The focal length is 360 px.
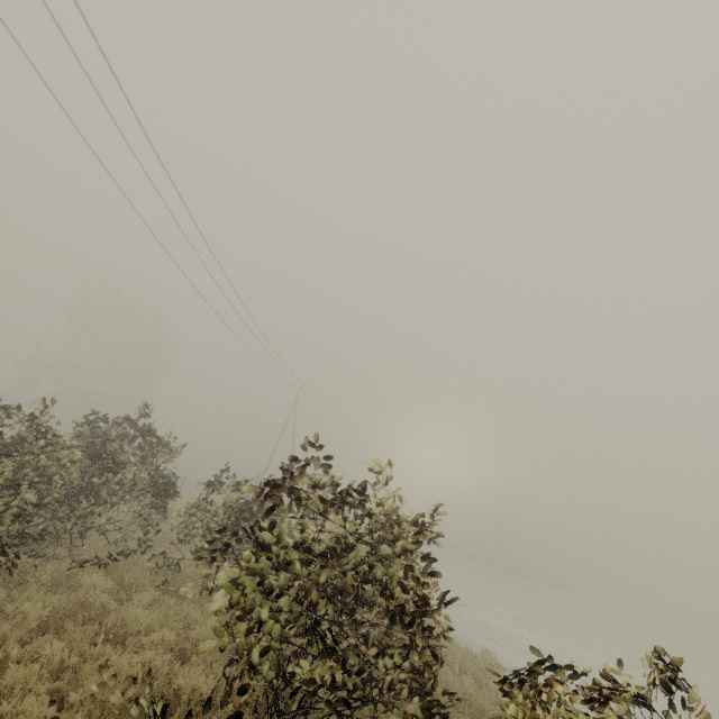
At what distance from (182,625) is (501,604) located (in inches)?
1006

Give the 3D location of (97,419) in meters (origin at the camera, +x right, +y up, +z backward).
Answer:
(-6.70, -1.54, -9.19)

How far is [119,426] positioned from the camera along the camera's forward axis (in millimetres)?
9203

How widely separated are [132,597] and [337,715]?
6231mm

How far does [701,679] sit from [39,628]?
110 ft

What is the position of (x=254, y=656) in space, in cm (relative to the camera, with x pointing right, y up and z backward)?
(-100, -283, -343)

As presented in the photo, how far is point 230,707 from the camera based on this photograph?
11.8 feet

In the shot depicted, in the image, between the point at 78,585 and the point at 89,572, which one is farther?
the point at 89,572

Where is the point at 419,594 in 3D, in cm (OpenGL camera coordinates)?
(69, -268, -410)

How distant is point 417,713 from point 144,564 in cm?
787

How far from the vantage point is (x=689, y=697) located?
7.97 feet

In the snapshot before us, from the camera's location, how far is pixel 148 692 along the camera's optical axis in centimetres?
430

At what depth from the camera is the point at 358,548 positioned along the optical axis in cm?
420

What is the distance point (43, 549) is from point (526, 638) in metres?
19.2

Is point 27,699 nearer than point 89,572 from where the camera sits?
Yes

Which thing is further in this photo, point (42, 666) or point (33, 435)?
point (33, 435)

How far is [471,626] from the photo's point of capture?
15352 millimetres

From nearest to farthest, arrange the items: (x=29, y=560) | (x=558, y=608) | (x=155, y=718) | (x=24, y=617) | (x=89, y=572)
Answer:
(x=155, y=718)
(x=24, y=617)
(x=29, y=560)
(x=89, y=572)
(x=558, y=608)

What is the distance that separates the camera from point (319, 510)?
4410mm

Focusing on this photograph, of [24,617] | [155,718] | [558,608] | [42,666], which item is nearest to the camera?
[155,718]

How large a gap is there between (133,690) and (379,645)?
9.31 feet
